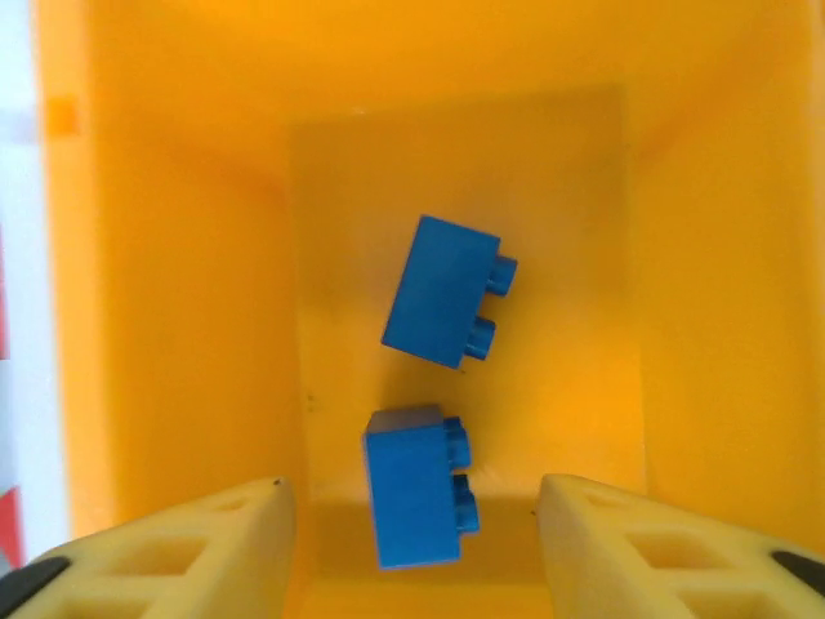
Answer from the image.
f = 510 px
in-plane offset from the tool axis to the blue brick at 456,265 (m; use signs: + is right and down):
[0.010, -0.031]
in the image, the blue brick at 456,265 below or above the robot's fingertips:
above
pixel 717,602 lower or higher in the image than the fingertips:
lower
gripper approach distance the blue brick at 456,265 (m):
0.039
